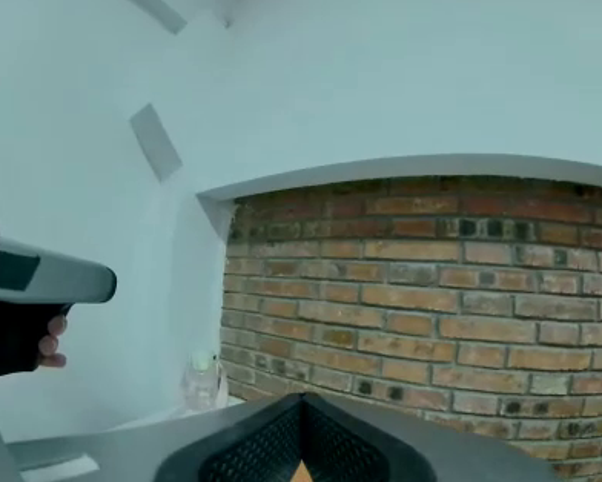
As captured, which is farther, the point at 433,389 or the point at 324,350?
the point at 324,350

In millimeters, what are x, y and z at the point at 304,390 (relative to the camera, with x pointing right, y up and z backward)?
(9, -413, -554)

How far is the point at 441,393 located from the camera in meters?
0.409

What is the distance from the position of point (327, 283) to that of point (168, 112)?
2.292ft

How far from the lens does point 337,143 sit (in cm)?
51.4

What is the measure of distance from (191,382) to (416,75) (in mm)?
987

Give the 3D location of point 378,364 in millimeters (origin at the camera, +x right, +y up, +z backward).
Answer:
(192, -298, -493)

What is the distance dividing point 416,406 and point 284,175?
25.73 inches

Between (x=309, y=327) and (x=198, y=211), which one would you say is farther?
(x=198, y=211)

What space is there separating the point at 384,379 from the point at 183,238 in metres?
0.688

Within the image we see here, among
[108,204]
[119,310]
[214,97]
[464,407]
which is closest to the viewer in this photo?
[464,407]

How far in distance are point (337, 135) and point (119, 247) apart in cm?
68.5

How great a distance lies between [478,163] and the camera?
405 millimetres

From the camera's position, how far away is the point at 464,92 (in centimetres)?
40.9

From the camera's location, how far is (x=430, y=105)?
43.7 centimetres

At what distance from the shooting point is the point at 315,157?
0.532 meters

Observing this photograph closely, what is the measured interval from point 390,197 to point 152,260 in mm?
726

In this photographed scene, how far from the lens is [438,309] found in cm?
46.8

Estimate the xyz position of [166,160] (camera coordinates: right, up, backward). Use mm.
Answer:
(-429, 271, -686)

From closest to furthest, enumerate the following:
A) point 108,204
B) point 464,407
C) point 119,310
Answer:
point 464,407 → point 119,310 → point 108,204

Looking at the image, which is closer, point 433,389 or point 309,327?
point 433,389

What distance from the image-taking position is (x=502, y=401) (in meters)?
0.339

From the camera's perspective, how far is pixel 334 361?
543 millimetres
